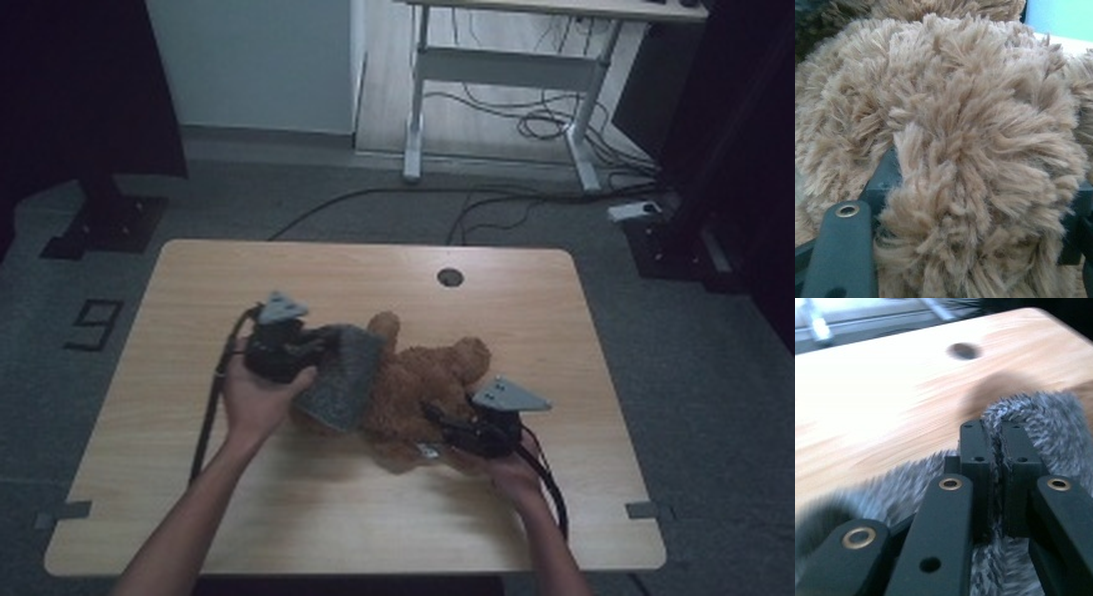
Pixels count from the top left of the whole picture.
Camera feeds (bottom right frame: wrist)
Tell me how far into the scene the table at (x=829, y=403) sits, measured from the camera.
approx. 33.9 centimeters
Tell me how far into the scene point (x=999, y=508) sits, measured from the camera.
approx. 9.4 centimeters
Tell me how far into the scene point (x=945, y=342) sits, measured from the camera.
approx. 44.7 centimeters
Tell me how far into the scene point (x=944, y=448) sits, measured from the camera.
approx. 30.8 centimeters
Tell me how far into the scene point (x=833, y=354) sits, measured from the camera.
approx. 40.1 centimeters
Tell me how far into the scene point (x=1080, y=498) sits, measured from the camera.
approx. 6.7 centimeters
